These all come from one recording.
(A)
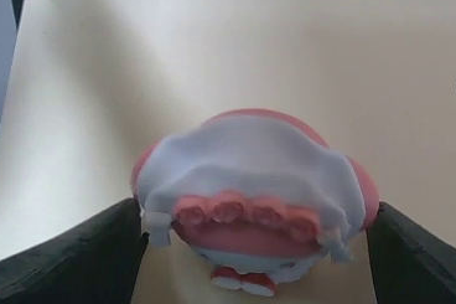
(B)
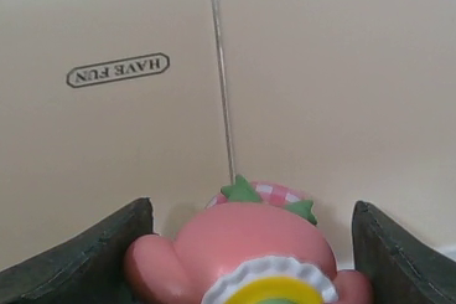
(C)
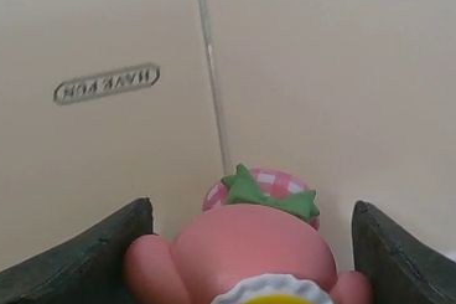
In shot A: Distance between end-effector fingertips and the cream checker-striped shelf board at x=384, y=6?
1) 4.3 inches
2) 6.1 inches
1

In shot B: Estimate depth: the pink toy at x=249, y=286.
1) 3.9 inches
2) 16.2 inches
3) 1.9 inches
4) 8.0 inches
1

